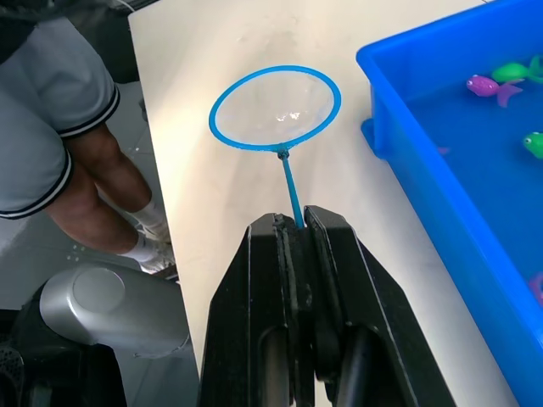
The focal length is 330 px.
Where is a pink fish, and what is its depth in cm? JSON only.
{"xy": [484, 86], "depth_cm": 24.8}
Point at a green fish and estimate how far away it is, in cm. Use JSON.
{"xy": [513, 71], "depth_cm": 25.3}
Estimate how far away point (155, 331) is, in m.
0.407
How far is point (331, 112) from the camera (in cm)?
17.8
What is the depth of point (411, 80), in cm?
25.0
